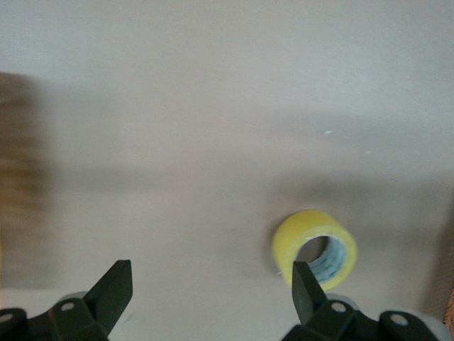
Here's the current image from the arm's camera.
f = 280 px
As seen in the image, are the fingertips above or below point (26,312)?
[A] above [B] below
A
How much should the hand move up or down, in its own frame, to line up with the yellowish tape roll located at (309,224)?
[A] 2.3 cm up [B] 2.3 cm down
B
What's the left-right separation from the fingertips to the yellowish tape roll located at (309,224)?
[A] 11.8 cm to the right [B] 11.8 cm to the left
A
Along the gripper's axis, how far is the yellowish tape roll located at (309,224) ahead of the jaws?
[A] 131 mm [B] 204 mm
B
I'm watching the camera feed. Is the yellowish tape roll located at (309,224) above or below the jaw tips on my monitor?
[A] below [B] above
B
